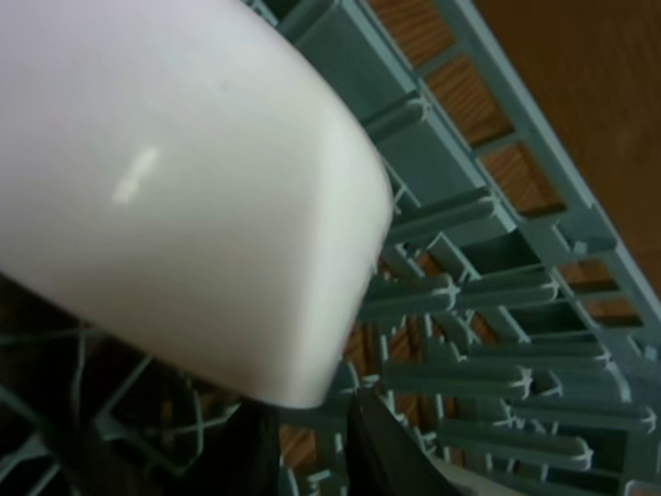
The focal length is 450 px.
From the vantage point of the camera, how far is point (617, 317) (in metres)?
0.27

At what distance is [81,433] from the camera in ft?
0.48

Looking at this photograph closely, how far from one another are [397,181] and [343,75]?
0.07m

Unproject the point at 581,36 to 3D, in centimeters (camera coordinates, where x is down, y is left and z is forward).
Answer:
(-15.2, -18.1, 32.6)

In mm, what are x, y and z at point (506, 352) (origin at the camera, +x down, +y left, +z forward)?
(60, -102, 264)

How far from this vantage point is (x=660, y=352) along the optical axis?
0.899ft

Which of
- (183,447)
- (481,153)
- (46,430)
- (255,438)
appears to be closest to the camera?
(255,438)

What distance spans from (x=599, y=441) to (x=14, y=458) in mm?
320

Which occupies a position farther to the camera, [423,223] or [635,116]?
[635,116]

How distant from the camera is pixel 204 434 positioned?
17.1 cm

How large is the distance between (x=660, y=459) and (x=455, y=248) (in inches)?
6.75

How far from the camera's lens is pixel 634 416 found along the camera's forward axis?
0.24 metres

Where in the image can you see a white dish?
(110, 179)

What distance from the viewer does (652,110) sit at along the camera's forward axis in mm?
329

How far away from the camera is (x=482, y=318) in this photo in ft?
1.02

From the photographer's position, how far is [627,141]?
1.143 ft

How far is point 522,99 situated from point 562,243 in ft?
0.29

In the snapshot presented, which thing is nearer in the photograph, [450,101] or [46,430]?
[46,430]
